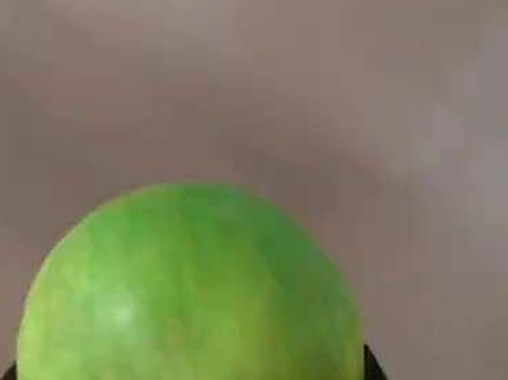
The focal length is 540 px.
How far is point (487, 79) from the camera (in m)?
0.499
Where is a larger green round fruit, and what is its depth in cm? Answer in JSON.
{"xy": [192, 341], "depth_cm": 9.8}
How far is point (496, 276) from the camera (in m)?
0.493
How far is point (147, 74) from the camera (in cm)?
61.6
